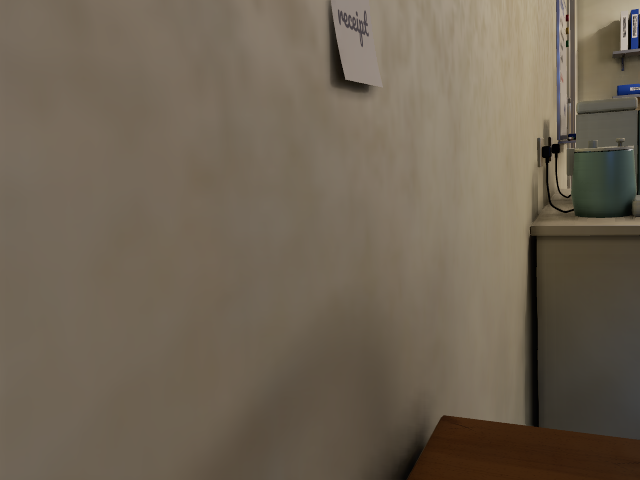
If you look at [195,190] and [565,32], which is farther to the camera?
[565,32]

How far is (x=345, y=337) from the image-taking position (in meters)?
0.41

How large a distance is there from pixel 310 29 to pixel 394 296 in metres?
0.24

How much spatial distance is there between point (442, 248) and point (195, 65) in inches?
18.13

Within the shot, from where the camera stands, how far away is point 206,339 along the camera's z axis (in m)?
0.27

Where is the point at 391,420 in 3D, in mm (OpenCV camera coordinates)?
(60, 152, 504)

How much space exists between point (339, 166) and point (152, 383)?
21.3cm

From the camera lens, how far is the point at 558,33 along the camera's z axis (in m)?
2.45

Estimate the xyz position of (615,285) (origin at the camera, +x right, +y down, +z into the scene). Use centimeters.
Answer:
(71.6, 11.0, 145.4)

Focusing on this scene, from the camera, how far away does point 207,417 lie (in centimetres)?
26.6

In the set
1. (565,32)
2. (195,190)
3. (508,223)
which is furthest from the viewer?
(565,32)

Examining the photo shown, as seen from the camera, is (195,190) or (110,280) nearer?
(110,280)

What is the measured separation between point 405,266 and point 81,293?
373mm

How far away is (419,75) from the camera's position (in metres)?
0.58

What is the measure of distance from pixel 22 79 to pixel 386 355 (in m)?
0.37

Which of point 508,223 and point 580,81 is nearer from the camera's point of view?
point 508,223

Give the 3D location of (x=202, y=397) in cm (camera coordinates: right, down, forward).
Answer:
(-5.1, 6.9, 26.3)

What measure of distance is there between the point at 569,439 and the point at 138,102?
48.2 centimetres

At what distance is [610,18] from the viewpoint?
4.87 meters

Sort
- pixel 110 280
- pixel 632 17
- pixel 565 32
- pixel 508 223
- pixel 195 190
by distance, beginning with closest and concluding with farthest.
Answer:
pixel 110 280, pixel 195 190, pixel 508 223, pixel 565 32, pixel 632 17

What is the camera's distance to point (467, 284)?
79.8 cm

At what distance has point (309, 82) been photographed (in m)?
0.36

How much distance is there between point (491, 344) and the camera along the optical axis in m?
0.98
